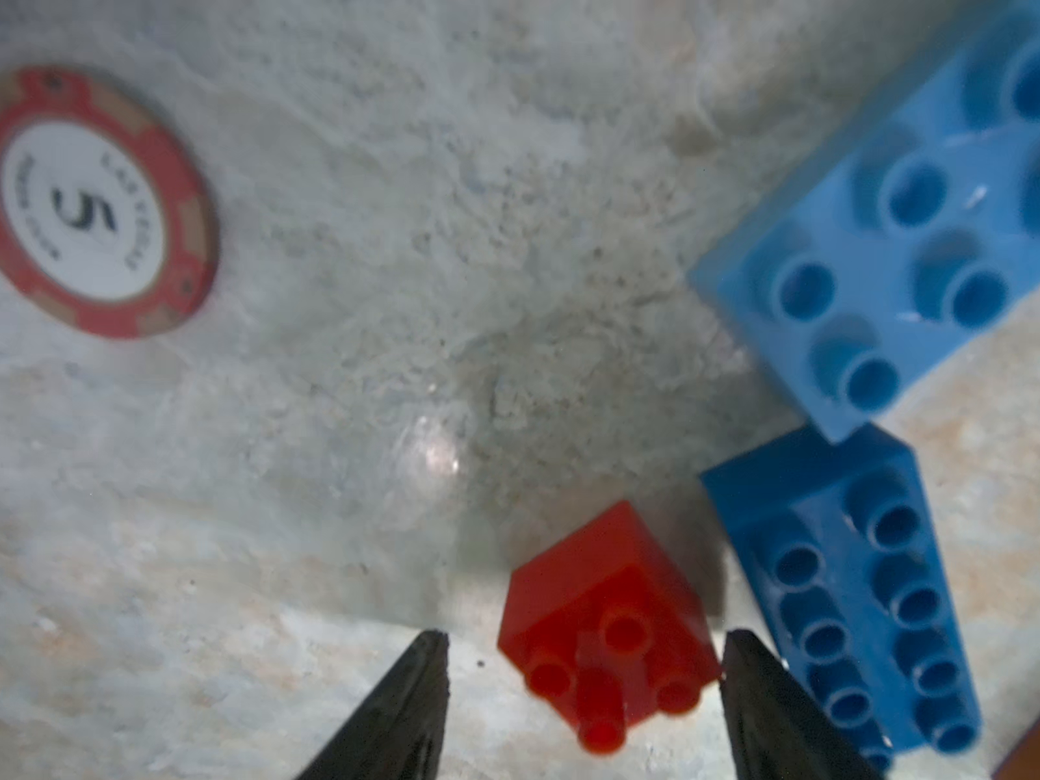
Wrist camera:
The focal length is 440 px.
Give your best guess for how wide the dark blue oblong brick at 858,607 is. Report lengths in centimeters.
3.1 centimeters
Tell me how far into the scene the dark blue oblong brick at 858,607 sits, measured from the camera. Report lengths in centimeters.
7.9 centimeters
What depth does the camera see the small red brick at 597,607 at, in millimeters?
77 millimeters
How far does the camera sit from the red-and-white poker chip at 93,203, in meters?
0.074 meters
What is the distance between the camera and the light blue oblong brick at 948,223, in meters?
0.058 meters
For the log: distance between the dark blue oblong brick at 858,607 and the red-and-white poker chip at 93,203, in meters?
0.148 meters
